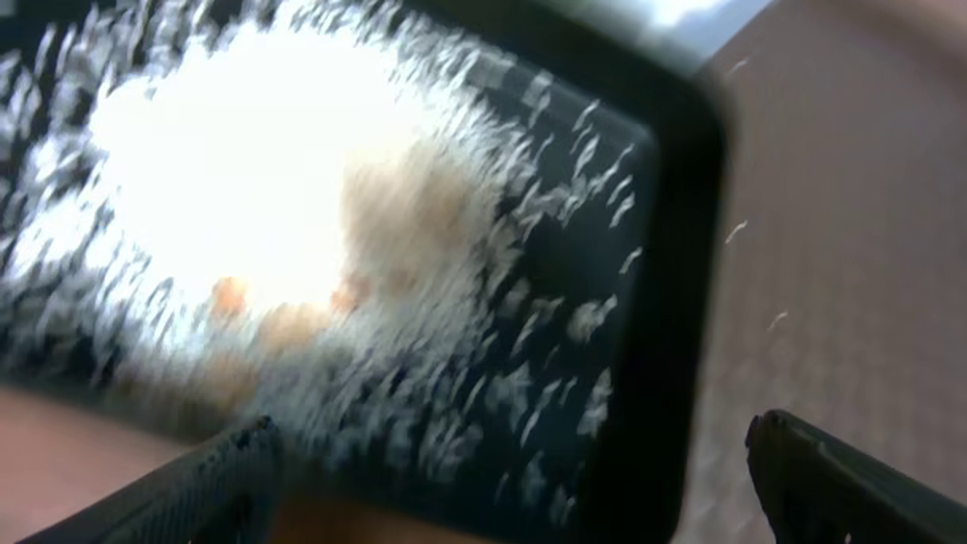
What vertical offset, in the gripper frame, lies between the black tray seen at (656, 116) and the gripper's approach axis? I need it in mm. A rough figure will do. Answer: Up 28 mm
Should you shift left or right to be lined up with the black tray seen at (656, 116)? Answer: Right
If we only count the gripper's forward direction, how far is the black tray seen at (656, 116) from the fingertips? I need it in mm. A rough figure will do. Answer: Approximately 164 mm
